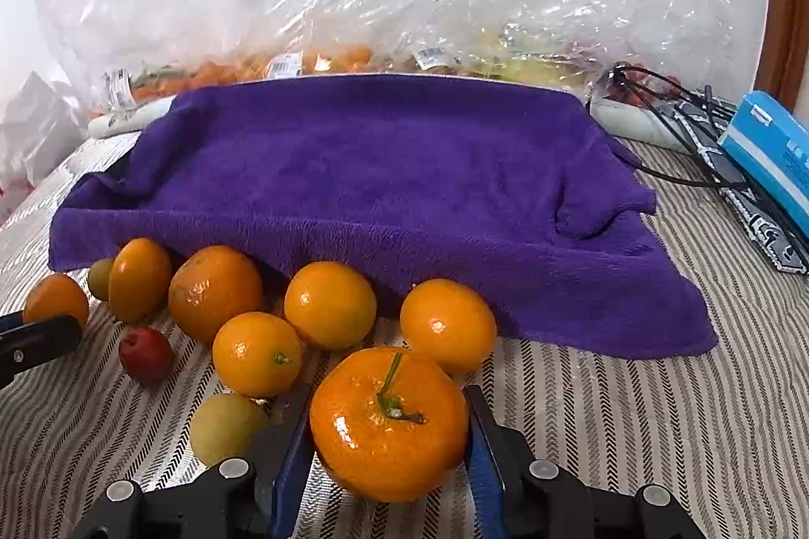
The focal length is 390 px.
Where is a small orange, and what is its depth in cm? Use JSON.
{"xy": [446, 320], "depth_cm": 12.9}
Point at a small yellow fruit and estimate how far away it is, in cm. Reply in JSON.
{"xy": [224, 423], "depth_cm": 11.2}
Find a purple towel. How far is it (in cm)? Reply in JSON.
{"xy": [495, 189], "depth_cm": 21.4}
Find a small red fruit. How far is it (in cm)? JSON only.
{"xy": [147, 355], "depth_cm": 13.6}
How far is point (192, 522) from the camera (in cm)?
5.7
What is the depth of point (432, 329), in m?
0.13
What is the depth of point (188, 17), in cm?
34.2
